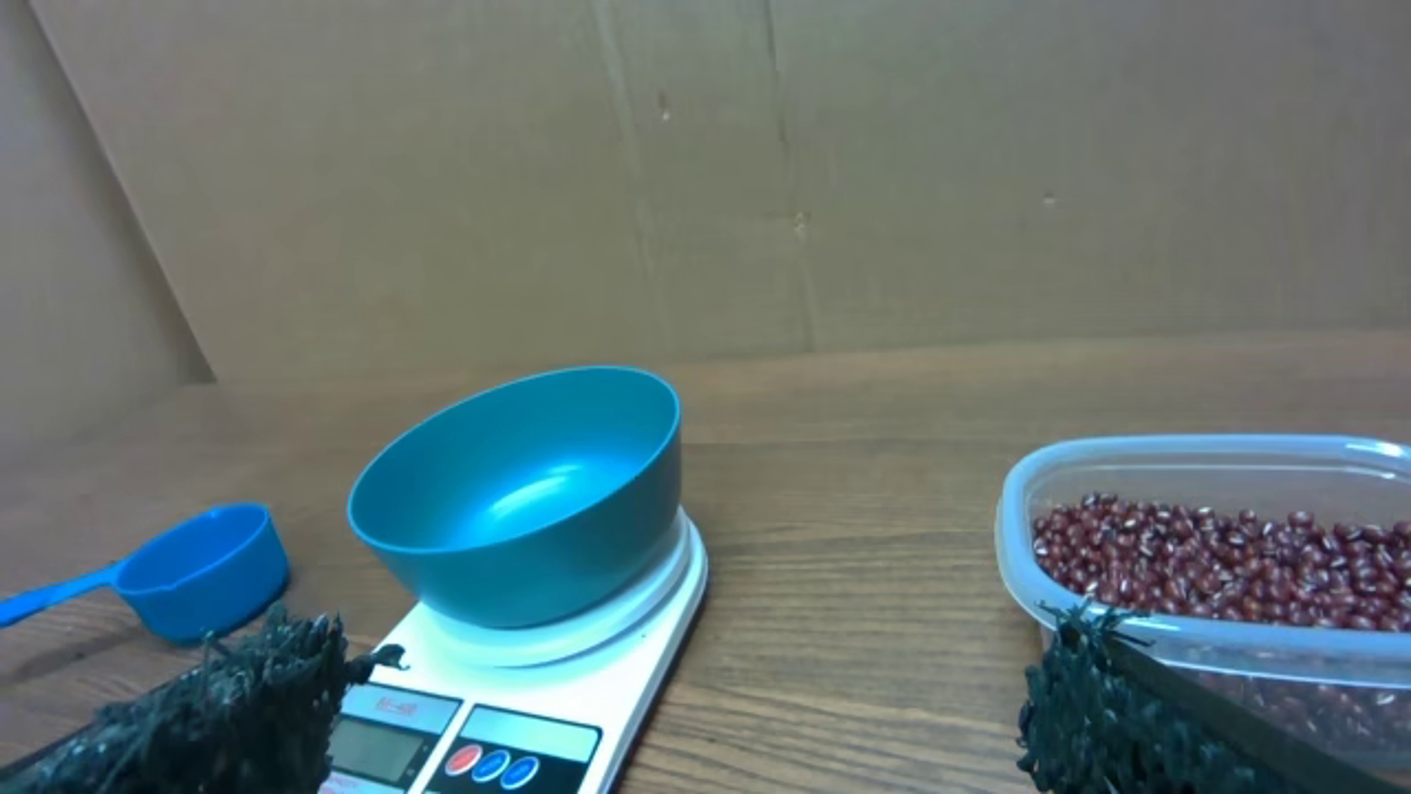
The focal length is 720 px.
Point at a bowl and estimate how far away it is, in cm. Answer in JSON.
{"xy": [512, 506], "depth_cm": 41.9}
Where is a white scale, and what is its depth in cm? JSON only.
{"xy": [512, 709], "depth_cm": 30.9}
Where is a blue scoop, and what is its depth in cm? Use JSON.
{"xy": [203, 576], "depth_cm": 41.4}
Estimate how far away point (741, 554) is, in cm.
40.7
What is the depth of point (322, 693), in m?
0.089
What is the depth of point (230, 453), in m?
0.708
